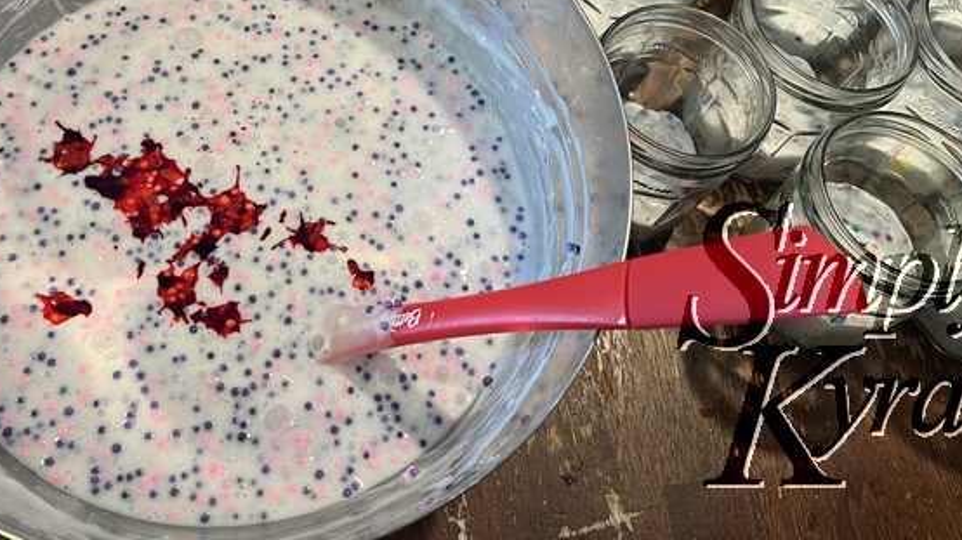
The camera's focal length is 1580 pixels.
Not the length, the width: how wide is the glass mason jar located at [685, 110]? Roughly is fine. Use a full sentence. A gripper closing on the glass mason jar located at [685, 110] needs an opening of about 6 cm.
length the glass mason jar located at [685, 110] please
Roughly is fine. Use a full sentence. The maximum extent of the glass mason jar located at [685, 110] is roughly 10 cm.
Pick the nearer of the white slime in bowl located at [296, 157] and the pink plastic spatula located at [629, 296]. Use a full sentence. Of the two, the white slime in bowl located at [296, 157] and the pink plastic spatula located at [629, 296], the one nearest the camera is the pink plastic spatula.
